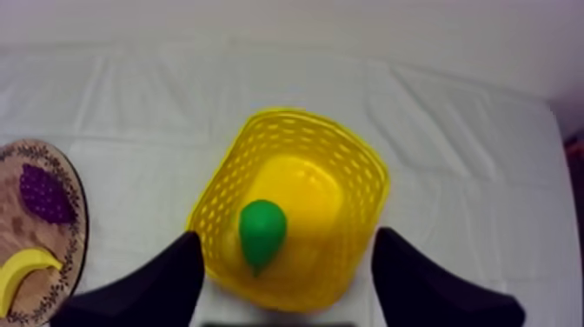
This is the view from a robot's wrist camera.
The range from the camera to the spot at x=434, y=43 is 49.8 cm.
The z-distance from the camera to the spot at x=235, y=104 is 49.3 cm.
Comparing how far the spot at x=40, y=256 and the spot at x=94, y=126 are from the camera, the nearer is the spot at x=40, y=256.
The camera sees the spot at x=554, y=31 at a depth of 41.5 cm.
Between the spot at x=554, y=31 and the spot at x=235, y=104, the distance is 54.4 cm.
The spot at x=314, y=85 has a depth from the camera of 51.8 cm.
